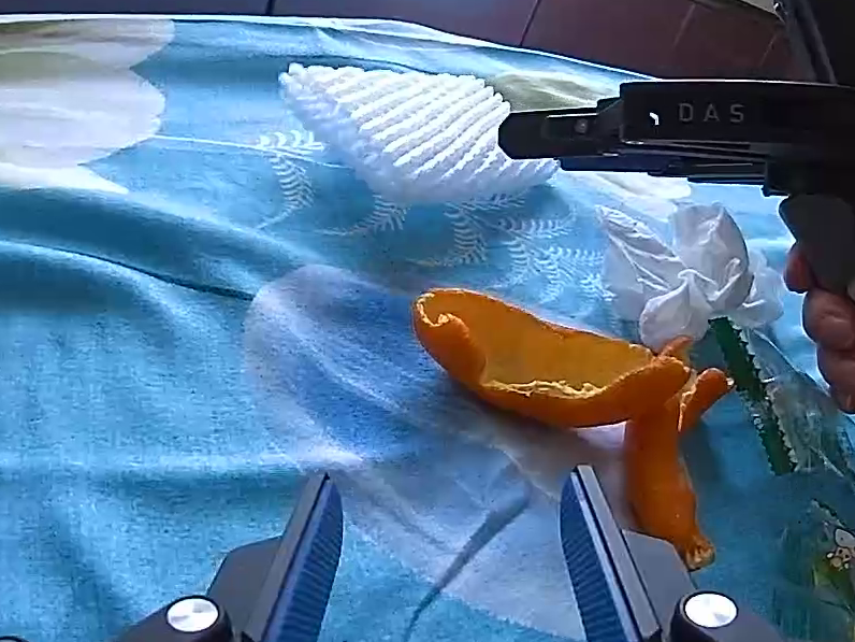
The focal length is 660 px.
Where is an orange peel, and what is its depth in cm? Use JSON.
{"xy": [539, 369], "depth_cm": 19.0}
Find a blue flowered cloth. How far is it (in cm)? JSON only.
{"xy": [2, 321], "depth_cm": 15.2}
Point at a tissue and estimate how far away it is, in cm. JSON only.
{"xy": [670, 291], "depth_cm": 23.3}
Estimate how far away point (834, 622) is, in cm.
16.8
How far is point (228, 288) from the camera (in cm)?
18.7
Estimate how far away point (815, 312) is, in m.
0.198
